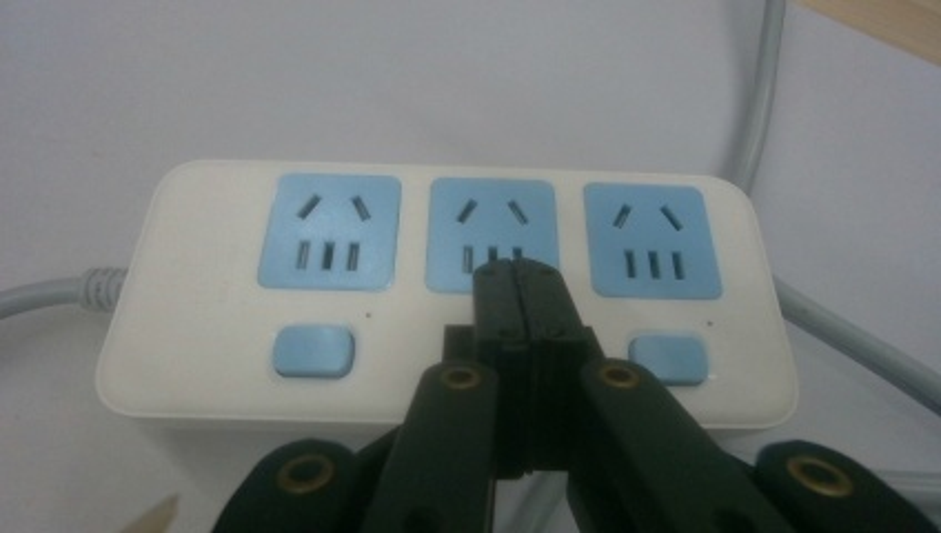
Operator: Guess the length of the blue switch at (316,349). Use cm.
Robot: 2
